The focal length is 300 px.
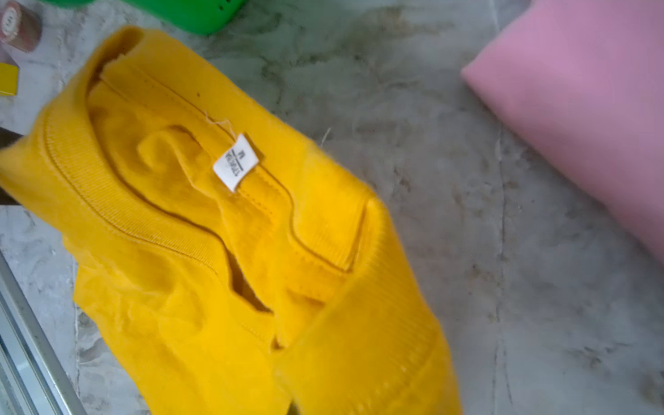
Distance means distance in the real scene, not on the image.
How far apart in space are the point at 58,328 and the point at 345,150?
31.6 cm

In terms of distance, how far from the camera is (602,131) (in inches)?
5.52

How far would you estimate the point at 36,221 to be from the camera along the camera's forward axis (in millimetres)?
304

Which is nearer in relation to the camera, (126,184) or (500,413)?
(126,184)

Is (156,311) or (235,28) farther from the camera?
(235,28)

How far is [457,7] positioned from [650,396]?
0.679 feet

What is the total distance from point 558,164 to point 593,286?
0.191 ft

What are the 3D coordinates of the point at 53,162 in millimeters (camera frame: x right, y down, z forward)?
(-108, -16, 118)

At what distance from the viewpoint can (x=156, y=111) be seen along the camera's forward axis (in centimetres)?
12.2

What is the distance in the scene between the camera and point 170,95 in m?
0.119

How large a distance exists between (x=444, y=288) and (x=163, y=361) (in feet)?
0.595

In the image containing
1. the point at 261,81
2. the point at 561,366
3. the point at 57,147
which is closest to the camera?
the point at 57,147

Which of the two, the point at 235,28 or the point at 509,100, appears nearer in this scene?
the point at 509,100

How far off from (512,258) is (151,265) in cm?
19.1

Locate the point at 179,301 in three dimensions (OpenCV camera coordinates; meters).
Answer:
(-0.087, 0.050, 0.168)

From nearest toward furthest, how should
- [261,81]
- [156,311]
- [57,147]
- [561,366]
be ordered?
1. [57,147]
2. [561,366]
3. [156,311]
4. [261,81]

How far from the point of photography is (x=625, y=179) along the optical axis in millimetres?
136

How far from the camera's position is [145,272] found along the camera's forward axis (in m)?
0.159

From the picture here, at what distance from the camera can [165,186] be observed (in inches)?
5.04

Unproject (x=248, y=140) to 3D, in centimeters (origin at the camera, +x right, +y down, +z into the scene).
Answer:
(-3.1, -2.3, 11.2)

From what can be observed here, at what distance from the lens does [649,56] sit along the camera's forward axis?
0.137m

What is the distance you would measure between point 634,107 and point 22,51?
0.518m

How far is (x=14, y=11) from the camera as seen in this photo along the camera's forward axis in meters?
0.311
